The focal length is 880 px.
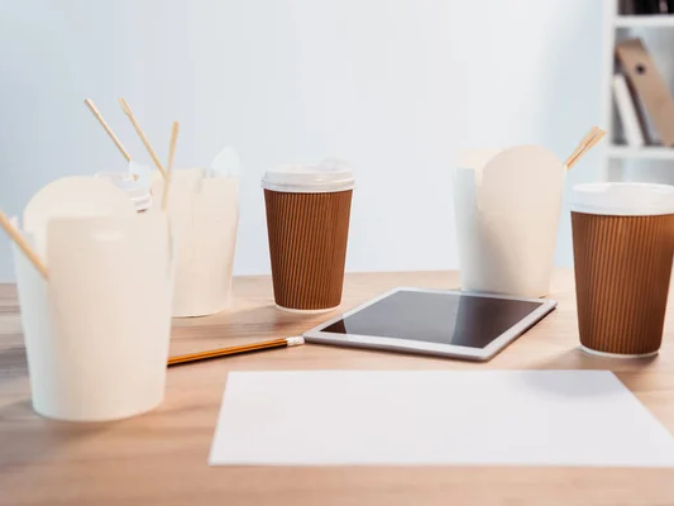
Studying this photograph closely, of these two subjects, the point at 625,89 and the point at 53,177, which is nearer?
the point at 625,89

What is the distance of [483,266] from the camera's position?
1.17 metres

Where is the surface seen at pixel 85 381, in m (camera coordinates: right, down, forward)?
(-0.21, 0.11, 0.72)

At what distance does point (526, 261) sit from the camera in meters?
1.16

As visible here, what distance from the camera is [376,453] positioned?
65cm

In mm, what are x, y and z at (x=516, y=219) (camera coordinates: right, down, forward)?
(232, -43, 1142)

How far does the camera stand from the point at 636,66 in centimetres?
274

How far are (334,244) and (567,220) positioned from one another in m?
2.53

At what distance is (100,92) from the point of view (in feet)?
10.2

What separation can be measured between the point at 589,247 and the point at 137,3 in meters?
2.55

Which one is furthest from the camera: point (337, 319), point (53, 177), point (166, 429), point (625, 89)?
point (53, 177)

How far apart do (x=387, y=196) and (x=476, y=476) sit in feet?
8.77

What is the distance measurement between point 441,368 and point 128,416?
0.30 metres

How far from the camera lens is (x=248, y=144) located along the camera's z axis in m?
3.19

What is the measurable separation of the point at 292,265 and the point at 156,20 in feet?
7.33

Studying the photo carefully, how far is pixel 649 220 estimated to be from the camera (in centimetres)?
86

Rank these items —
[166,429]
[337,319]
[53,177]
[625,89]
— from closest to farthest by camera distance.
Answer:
[166,429], [337,319], [625,89], [53,177]

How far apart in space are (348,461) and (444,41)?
2.72m

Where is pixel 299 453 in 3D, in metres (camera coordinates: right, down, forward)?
(-0.03, 0.15, 0.65)

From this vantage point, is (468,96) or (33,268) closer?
(33,268)

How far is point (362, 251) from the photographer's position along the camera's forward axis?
329 centimetres

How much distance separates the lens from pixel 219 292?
108 centimetres

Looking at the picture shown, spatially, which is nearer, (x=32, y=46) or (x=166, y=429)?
(x=166, y=429)
